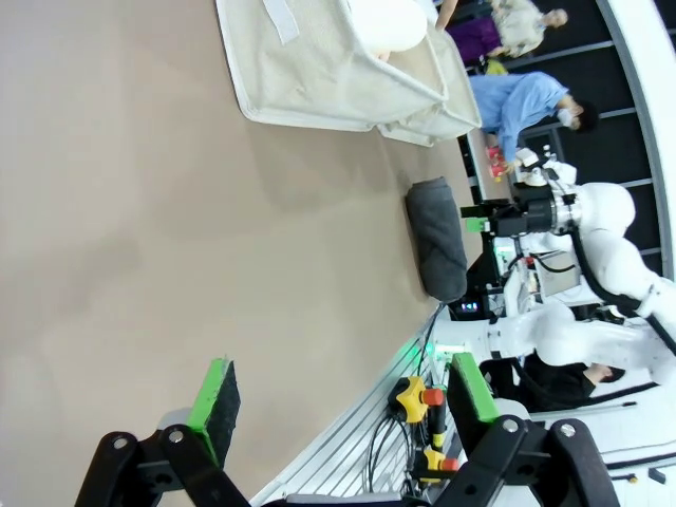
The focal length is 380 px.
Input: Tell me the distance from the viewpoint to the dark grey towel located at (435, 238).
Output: 60.7 cm.
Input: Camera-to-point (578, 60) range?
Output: 318.8 cm.
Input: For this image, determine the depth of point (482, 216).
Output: 60.9 cm.
